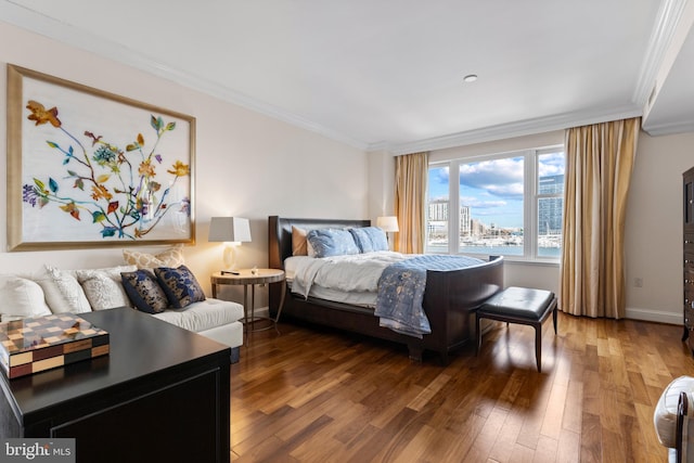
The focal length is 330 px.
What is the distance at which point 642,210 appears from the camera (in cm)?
400

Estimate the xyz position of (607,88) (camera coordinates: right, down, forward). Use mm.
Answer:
(2719, -1492, 3463)

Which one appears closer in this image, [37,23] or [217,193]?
[37,23]

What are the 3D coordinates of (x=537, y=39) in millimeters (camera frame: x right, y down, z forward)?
(1487, -1500, 2596)

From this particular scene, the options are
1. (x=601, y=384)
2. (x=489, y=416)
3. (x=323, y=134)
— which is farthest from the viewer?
(x=323, y=134)

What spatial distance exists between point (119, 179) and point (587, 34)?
3.93m

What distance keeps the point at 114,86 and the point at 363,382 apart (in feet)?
10.4

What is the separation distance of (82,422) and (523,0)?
294 centimetres

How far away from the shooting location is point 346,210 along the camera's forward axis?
5.48 m

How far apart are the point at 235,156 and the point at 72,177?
5.04 feet

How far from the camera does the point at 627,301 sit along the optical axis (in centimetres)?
410

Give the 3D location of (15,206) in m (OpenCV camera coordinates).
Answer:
(-2.34, -0.18, 2.34)

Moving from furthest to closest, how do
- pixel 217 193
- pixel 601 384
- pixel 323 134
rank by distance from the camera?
pixel 323 134 > pixel 217 193 > pixel 601 384

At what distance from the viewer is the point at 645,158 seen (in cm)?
398

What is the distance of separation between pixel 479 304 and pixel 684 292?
6.70 feet

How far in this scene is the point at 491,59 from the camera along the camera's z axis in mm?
2889

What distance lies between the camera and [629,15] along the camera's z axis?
90.9 inches

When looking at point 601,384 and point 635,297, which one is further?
point 635,297

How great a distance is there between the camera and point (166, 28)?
2512mm

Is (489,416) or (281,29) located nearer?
(489,416)

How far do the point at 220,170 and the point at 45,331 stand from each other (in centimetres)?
289

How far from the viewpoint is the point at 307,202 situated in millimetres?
4707

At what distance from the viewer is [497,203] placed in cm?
515
